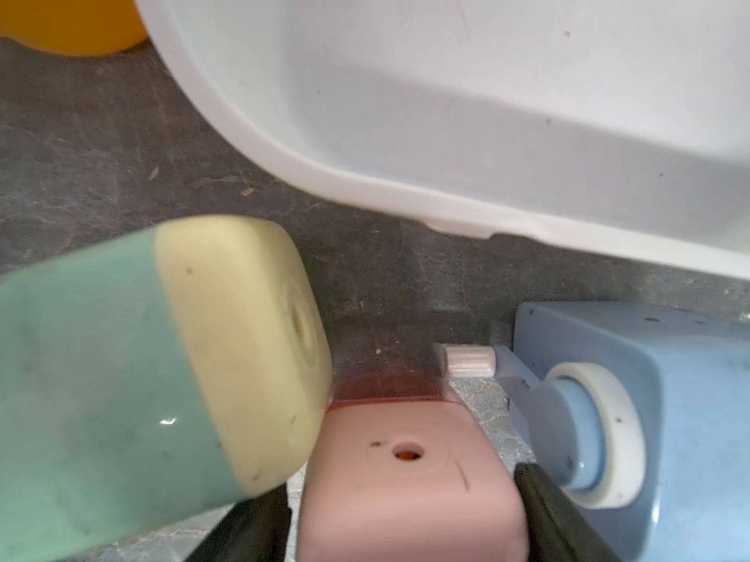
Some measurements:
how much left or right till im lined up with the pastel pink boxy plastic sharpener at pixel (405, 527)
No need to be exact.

2 millimeters to the right

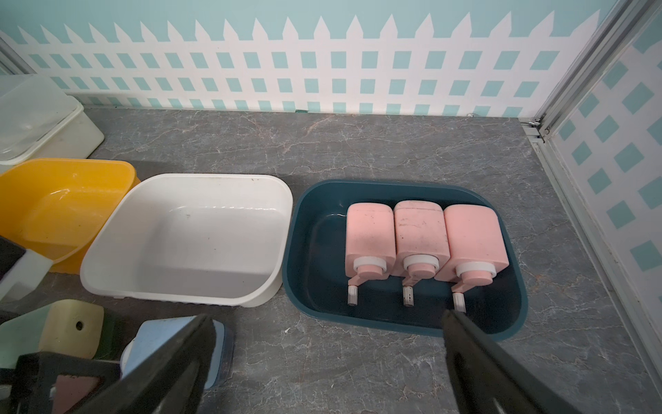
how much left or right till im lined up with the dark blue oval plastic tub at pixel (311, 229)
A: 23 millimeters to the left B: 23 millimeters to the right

A

